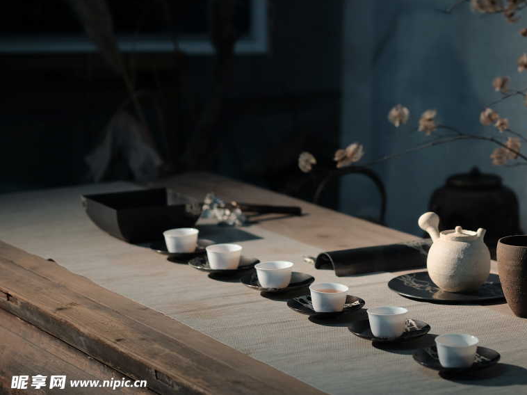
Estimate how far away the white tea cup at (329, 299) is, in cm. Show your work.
Edges: (309, 292), (348, 292)
Real span: about 5.9 cm
Apparent span = 348 - 309 = 39 px
Focal length: about 1770 px
Distance = focal length * real span / apparent span = 1770 * 5.9 / 39 = 267.8 cm
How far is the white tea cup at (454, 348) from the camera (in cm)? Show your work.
Edges: (435, 345), (478, 345)
Real span: about 5.9 cm
Apparent span = 478 - 435 = 43 px
Distance = focal length * real span / apparent span = 1770 * 5.9 / 43 = 242.9 cm
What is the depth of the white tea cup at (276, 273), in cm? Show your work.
Edges: (254, 267), (292, 267)
Real span: about 6.2 cm
Apparent span = 292 - 254 = 38 px
Distance = focal length * real span / apparent span = 1770 * 6.2 / 38 = 288.8 cm
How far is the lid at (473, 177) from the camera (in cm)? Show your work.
Edges: (445, 180), (502, 180)
Real span: about 11.7 cm
Apparent span = 502 - 445 = 57 px
Distance = focal length * real span / apparent span = 1770 * 11.7 / 57 = 363.3 cm
